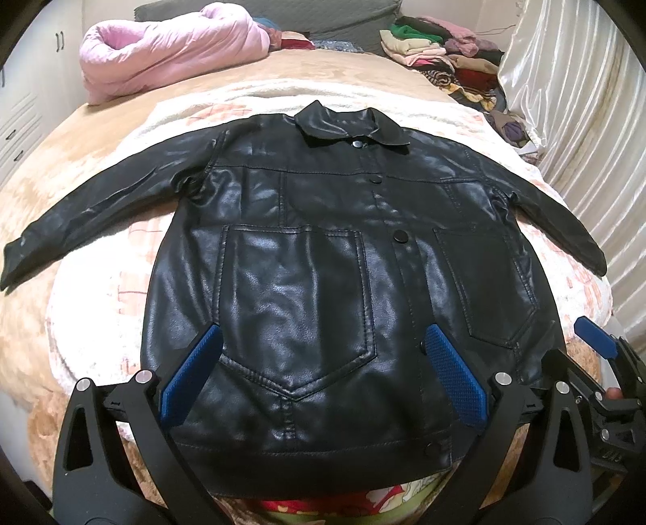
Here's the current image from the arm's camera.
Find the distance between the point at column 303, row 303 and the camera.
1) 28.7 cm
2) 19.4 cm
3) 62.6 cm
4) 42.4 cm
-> 2) 19.4 cm
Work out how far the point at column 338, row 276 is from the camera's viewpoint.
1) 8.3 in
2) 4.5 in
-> 1) 8.3 in
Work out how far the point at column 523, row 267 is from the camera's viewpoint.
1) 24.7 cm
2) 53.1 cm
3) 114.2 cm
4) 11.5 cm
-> 1) 24.7 cm
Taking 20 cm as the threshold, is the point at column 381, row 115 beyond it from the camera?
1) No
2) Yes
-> 2) Yes
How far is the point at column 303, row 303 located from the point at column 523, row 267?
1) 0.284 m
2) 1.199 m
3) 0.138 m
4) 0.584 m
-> 1) 0.284 m
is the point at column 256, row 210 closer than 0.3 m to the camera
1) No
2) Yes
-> 2) Yes
